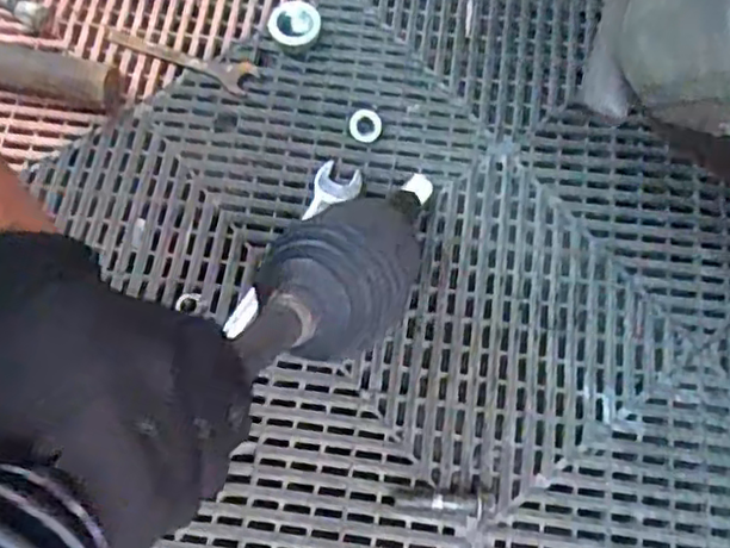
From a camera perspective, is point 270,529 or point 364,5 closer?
point 270,529

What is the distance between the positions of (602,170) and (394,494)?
0.278m

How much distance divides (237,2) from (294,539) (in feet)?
1.382

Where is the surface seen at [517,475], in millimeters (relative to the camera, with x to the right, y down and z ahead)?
(98, 130, 497)

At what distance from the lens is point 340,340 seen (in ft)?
1.328

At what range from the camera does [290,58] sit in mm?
611

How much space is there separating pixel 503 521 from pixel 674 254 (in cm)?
22.3

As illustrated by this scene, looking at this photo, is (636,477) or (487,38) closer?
(636,477)

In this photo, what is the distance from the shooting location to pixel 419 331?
0.530 meters

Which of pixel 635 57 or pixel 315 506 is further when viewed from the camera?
pixel 315 506

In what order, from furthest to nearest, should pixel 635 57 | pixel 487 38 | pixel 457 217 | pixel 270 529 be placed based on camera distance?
1. pixel 487 38
2. pixel 457 217
3. pixel 270 529
4. pixel 635 57

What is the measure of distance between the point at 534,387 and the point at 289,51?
1.045 feet

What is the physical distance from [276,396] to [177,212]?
0.156m

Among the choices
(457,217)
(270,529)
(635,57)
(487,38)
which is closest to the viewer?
(635,57)

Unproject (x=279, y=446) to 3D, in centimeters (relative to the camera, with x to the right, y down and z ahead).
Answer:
(-5.5, 11.1, 50.1)

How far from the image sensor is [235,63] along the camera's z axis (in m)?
0.606

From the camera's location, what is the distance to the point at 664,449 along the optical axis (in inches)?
19.71

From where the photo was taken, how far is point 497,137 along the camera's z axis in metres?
0.595

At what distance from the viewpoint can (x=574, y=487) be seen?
493 millimetres

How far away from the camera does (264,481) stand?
49.3 centimetres

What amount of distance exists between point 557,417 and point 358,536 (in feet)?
0.495

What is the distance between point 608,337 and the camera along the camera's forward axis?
0.530m

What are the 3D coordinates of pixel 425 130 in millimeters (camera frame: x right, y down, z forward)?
(46, -110, 592)
